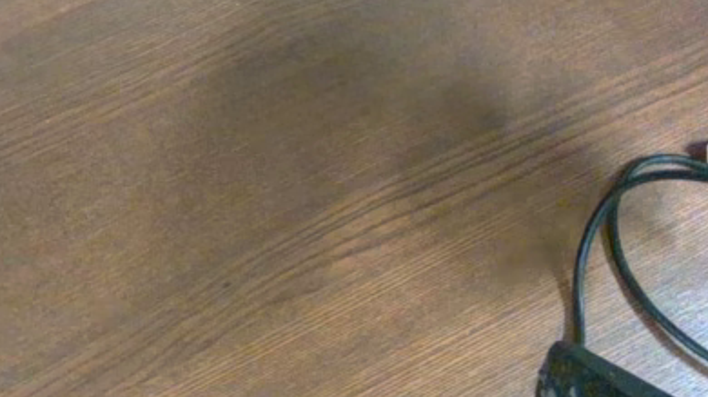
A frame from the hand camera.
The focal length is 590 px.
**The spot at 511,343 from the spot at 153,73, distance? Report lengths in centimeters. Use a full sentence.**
Taking depth into account, the spot at 511,343 and the spot at 153,73 are 29.6 cm apart.

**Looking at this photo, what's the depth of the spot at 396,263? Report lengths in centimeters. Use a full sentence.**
The distance between the lens and the spot at 396,263 is 37.7 cm.

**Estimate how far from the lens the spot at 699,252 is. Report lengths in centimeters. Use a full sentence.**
Along the camera's viewing axis, the spot at 699,252 is 39.7 cm out.

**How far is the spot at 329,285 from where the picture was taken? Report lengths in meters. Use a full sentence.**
The spot at 329,285 is at a depth of 0.368 m.

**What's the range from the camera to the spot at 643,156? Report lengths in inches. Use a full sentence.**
From the lens, the spot at 643,156 is about 16.4 in away.

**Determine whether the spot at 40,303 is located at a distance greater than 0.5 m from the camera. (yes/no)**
no

